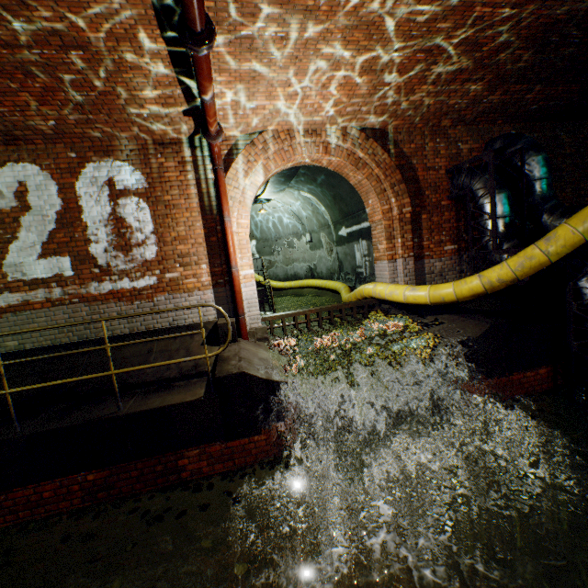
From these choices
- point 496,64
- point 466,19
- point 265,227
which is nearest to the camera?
point 466,19

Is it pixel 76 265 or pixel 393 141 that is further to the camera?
pixel 393 141

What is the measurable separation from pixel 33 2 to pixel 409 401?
7.14 metres

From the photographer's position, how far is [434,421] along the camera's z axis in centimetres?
495

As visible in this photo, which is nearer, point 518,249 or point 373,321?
point 518,249

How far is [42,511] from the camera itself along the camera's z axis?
3945 mm

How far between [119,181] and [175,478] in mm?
5379

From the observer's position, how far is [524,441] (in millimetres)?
5496

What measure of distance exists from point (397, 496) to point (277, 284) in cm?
1163

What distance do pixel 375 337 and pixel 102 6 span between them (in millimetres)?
6587

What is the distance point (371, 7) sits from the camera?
3670 mm

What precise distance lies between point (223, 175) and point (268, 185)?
5.01 m

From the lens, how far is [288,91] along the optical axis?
518cm

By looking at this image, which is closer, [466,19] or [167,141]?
[466,19]

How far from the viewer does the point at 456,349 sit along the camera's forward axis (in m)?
4.91

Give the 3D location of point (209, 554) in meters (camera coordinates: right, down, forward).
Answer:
(-1.29, 3.96, 4.46)

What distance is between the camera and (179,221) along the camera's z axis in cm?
605

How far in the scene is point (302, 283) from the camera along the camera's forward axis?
15023 mm

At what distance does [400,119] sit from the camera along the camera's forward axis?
6.50m

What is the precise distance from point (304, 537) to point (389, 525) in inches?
65.1

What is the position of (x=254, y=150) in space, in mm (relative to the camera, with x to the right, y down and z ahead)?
(-810, -2982, 6098)

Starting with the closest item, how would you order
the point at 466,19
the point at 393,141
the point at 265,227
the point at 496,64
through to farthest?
the point at 466,19, the point at 496,64, the point at 393,141, the point at 265,227

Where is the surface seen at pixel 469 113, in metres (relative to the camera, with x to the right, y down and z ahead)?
(4.00, -4.11, 6.69)
